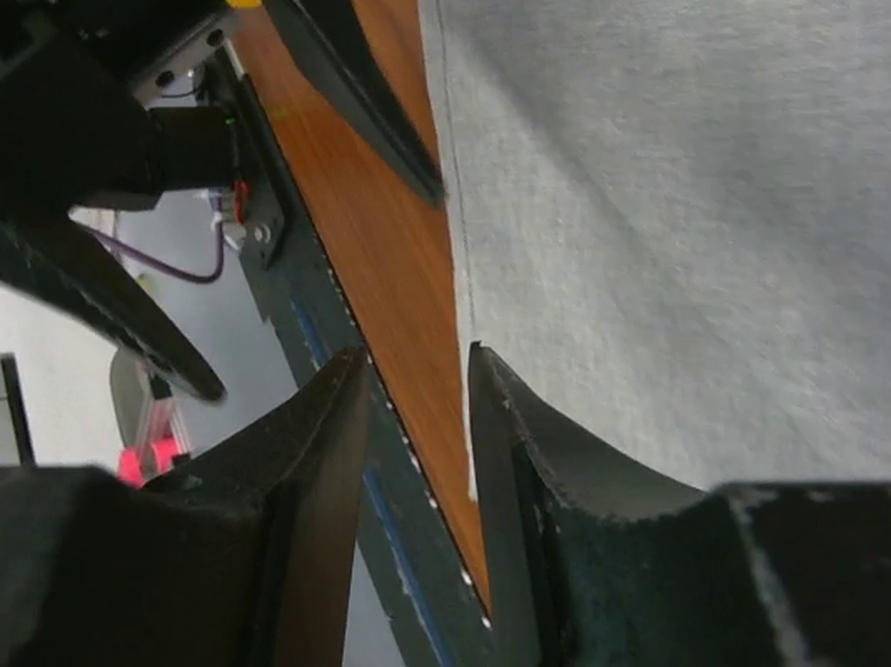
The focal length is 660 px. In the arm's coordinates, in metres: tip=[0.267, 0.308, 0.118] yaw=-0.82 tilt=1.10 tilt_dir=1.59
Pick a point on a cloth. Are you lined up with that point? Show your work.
Cloth: pixel (684, 59)
Going straight down, the gripper lands at: (689, 290)
Error right in the image ≈ -0.008 m
Error up in the image ≈ 0.070 m
Image right, in the arm's axes = (cos(yaw), sin(yaw)) = (cos(-0.82), sin(-0.82)) = (0.682, -0.731)
Image up, in the arm's axes = (-sin(yaw), cos(yaw)) = (0.731, 0.682)
Move = error right × image right + error up × image up = -0.008 × (0.682, -0.731) + 0.070 × (0.731, 0.682) = (0.046, 0.054) m
New position = tip + move = (0.267, 0.308) + (0.046, 0.054) = (0.313, 0.362) m
Distance to move = √(0.046² + 0.054²) = 0.071 m
Lined up (within 0.02 m)? 0.071 ≥ 0.02, so no
